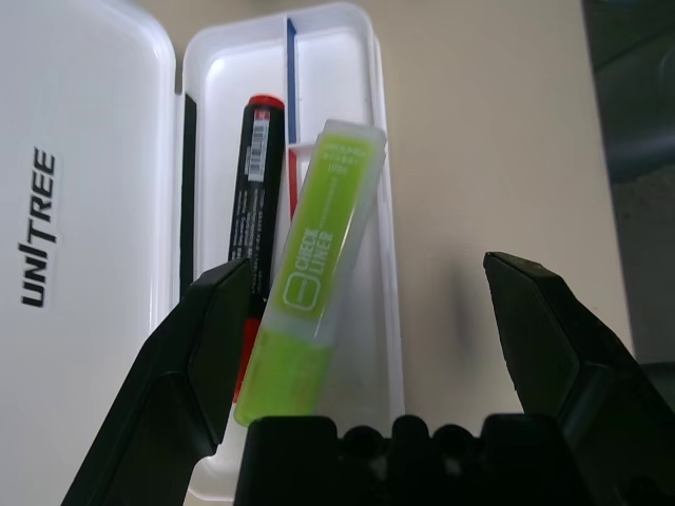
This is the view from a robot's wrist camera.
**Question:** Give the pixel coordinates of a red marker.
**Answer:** (253,200)

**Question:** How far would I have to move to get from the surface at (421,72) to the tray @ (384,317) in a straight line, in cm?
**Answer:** About 10.7 centimeters.

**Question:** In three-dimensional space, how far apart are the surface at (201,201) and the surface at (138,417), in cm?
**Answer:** About 12.8 centimeters.

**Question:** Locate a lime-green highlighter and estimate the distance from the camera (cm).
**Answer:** (322,274), 14.4 centimeters

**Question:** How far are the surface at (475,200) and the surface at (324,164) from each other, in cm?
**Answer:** About 6.4 centimeters.

